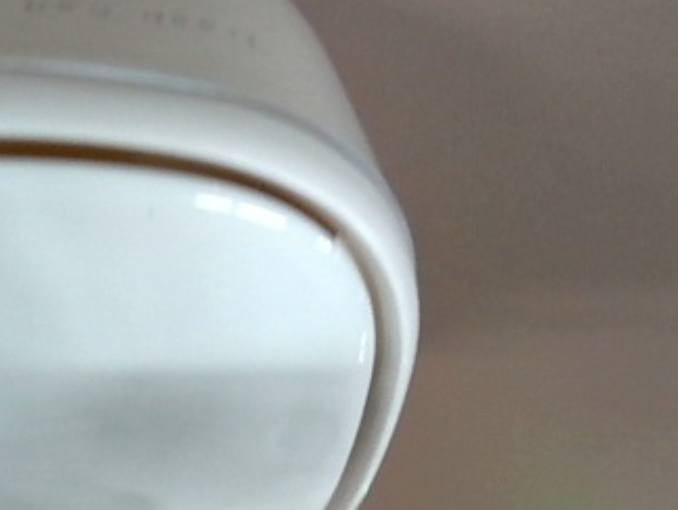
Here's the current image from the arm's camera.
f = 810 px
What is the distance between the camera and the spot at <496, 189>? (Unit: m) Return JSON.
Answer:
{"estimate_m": 0.302}
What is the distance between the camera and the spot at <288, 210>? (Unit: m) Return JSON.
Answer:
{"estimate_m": 0.137}
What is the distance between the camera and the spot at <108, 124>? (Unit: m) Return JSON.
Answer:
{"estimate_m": 0.126}
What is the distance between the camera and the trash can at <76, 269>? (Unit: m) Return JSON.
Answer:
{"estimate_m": 0.136}
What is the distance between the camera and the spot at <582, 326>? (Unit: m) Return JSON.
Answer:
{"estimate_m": 0.345}
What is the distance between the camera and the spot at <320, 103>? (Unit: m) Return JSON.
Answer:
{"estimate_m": 0.171}
